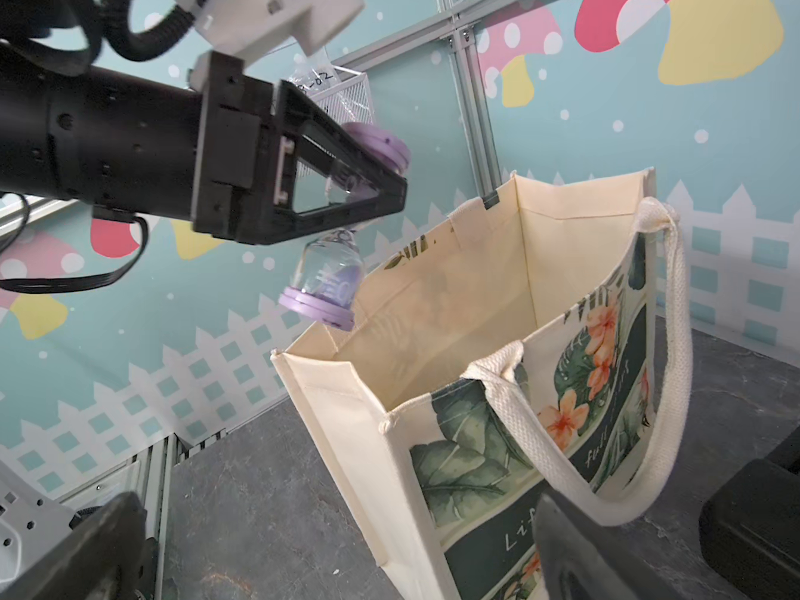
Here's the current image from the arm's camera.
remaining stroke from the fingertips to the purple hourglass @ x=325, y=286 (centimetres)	13
